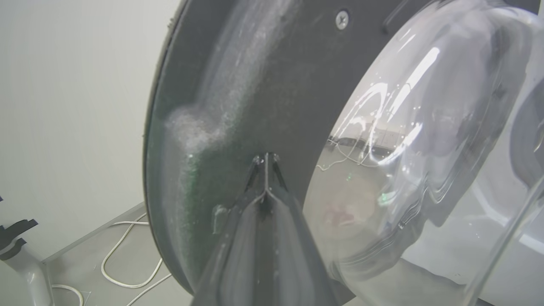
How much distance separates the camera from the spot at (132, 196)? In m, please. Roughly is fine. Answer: 0.78 m
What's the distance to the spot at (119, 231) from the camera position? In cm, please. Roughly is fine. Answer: 80 cm
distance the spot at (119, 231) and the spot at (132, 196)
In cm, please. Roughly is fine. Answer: 16 cm
